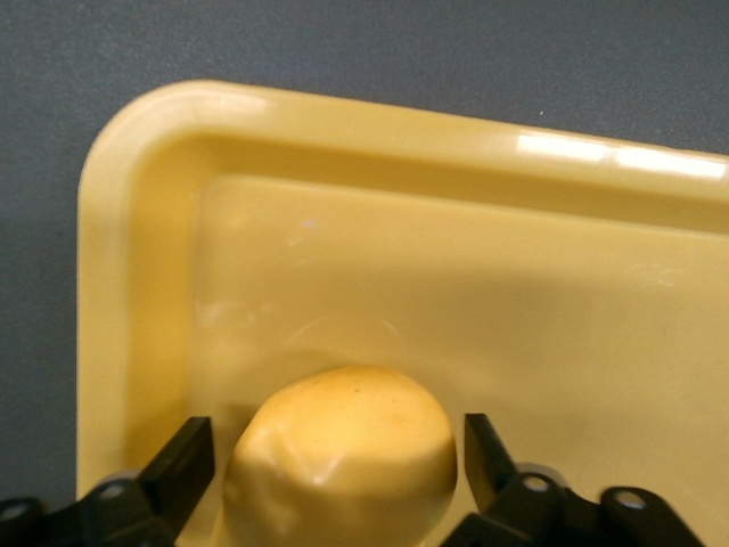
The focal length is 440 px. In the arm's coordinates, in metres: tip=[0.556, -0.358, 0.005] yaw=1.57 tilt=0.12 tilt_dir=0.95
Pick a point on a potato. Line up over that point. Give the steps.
Potato: pixel (342, 455)
Spot straight below the gripper: (340, 445)
Offset right in the image ~ 0.000 m
Offset up in the image ~ 0.018 m (measured parallel to the ground, though from here the point appears below the landing spot)
Image right, in the arm's axes = (cos(yaw), sin(yaw)) = (cos(1.57), sin(1.57)) = (0.001, 1.000)
Image up, in the arm's axes = (-sin(yaw), cos(yaw)) = (-1.000, 0.001)
Move = offset right * image right + offset up * image up = 0.000 * (0.001, 1.000) + 0.018 * (-1.000, 0.001) = (-0.018, 0.000) m
Target = tip + move = (0.556, -0.358) + (-0.018, 0.000) = (0.538, -0.358) m
Distance to move = sqrt((-0.018)**2 + 0.000**2) = 0.018 m
Lined up to begin with (within 0.02 m)? 0.018 < 0.02, so yes
